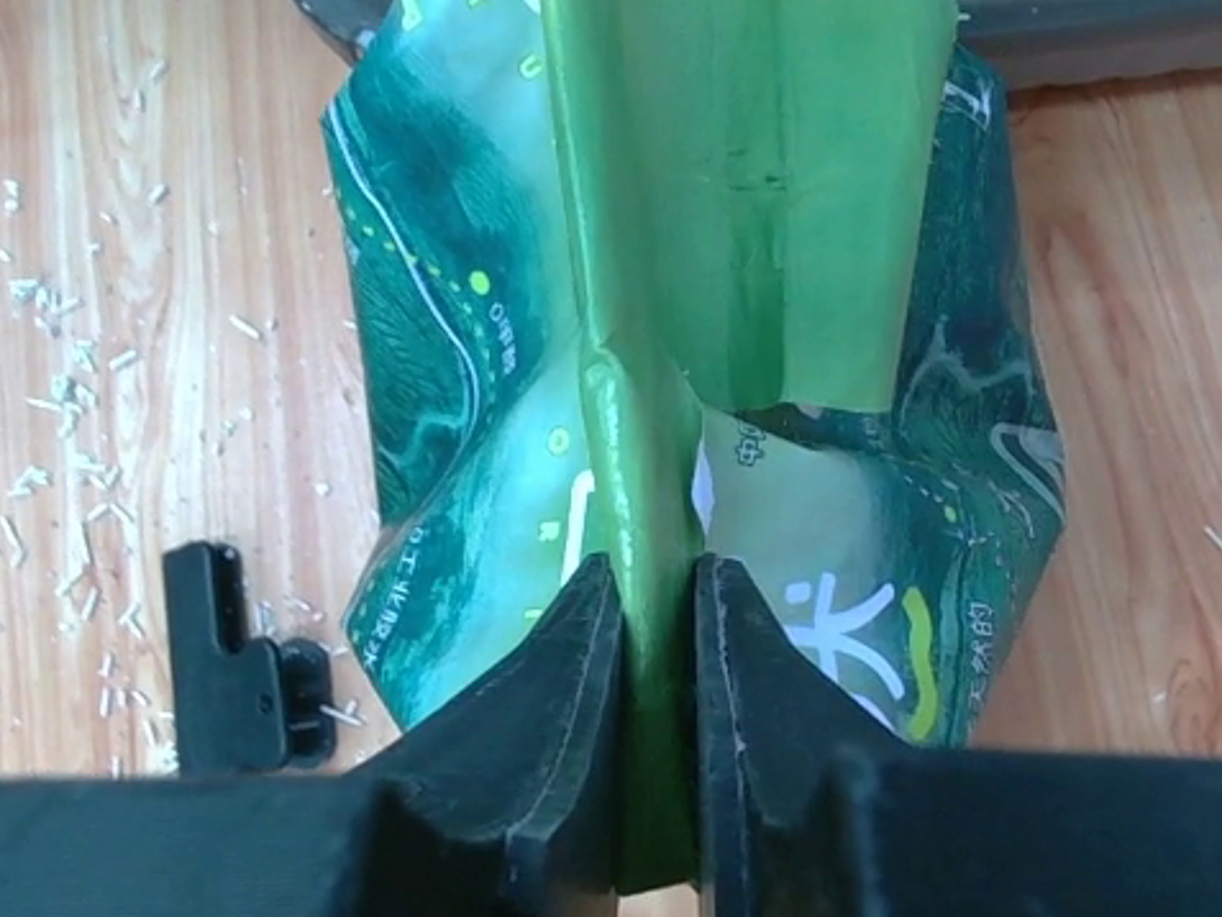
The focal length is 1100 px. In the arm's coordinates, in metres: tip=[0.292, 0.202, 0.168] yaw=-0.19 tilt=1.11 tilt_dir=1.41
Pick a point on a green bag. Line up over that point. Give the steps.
Green bag: pixel (664, 134)
Spot straight below the gripper: (682, 654)
Gap right in the picture ≈ 0.007 m
Gap up in the picture ≈ 0.068 m
Picture right, in the arm's axes = (cos(yaw), sin(yaw)) = (cos(-0.19), sin(-0.19)) = (0.982, -0.189)
Picture up, in the arm's axes = (-sin(yaw), cos(yaw)) = (0.189, 0.982)
Move = gap right · picture right + gap up · picture up = 0.007 · (0.982, -0.189) + 0.068 · (0.189, 0.982) = (0.020, 0.065) m
New position = tip + move = (0.292, 0.202) + (0.020, 0.065) = (0.312, 0.267) m
Length of the move = √(0.020² + 0.065²) = 0.068 m
Lined up already (within 0.02 m)? 0.068 ≥ 0.02, so no
